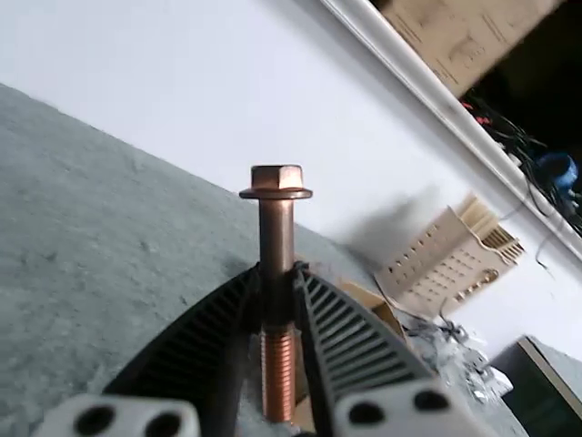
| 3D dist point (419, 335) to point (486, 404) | 12.9 centimeters |
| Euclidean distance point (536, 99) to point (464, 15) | 37.2 centimeters |
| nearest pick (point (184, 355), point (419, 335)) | point (184, 355) |
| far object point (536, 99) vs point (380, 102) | point (536, 99) |
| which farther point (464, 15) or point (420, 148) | point (420, 148) |
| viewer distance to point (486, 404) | 55.2 centimeters |
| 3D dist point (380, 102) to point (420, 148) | 11.3 centimeters |
